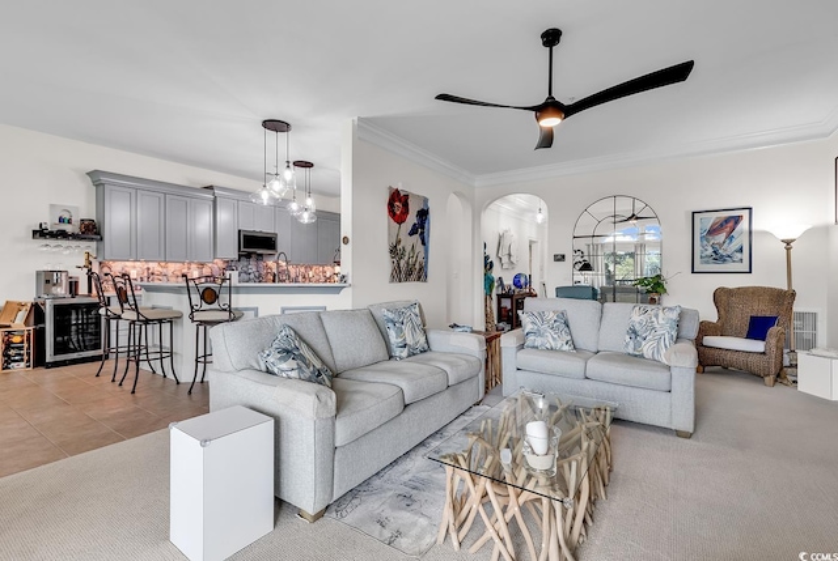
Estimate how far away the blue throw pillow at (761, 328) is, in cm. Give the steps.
Edge pixels: (748, 323), (777, 323)
True size ≈ 31.3 cm
Apparent size = 777 - 748 = 29 px
Focal length ≈ 400 px
Depth = focal length · true size / apparent size = 400 · 31.3 / 29 = 431.7 cm
